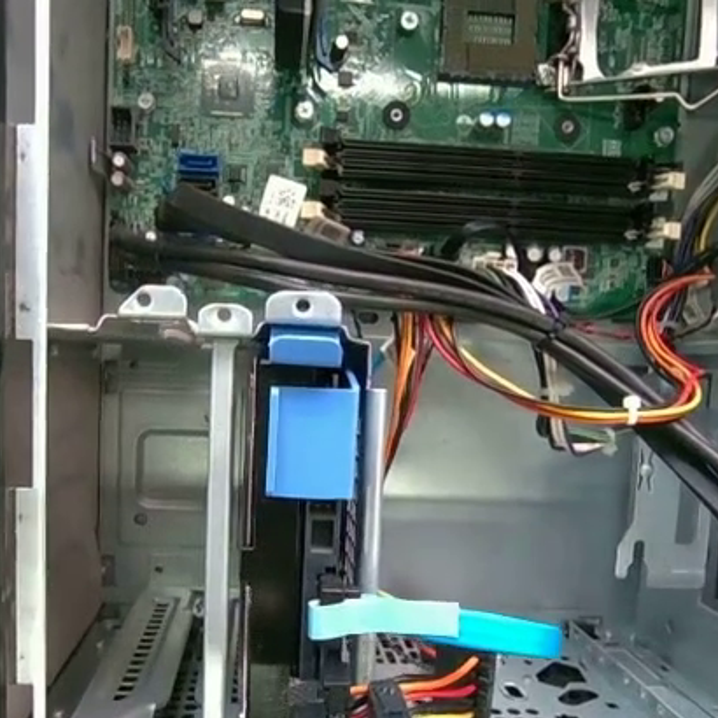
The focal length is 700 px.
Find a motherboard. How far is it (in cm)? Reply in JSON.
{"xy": [401, 121], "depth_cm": 29.2}
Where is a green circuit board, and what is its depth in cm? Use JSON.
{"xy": [204, 88], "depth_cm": 28.7}
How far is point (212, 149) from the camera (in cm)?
28.9
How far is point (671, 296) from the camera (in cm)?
28.5
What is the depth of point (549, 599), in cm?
33.4
